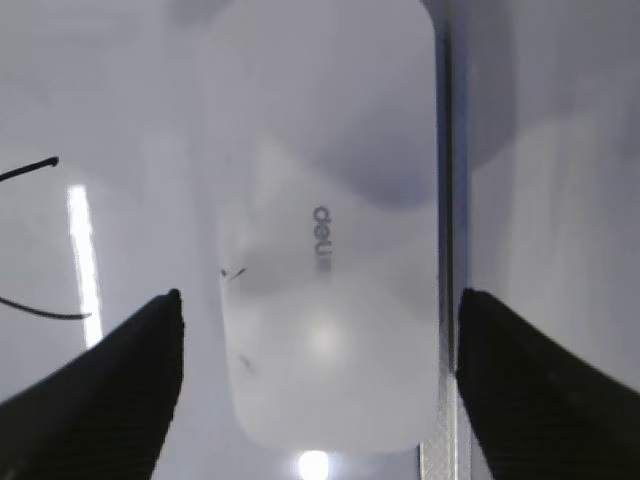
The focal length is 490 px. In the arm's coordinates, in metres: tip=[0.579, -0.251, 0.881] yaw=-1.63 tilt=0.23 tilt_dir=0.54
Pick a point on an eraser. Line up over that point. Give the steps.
Eraser: at (325, 230)
Spot straight below the gripper: (324, 296)
Gap right in the picture ≈ 0.000 m
Gap up in the picture ≈ 0.019 m
Picture right, in the arm's axes = (cos(yaw), sin(yaw)) = (cos(-1.63), sin(-1.63)) = (-0.059, -0.998)
Picture up, in the arm's axes = (-sin(yaw), cos(yaw)) = (0.998, -0.059)
Move = gap right × picture right + gap up × picture up = 0.000 × (-0.059, -0.998) + 0.019 × (0.998, -0.059) = (0.019, -0.001) m
Goal = tip + move = (0.579, -0.251) + (0.019, -0.001) = (0.598, -0.252) m
Distance to move = √(0.019² + (-0.001)²) = 0.019 m
Lined up before the move (within 0.02 m)? 0.019 < 0.02, so yes
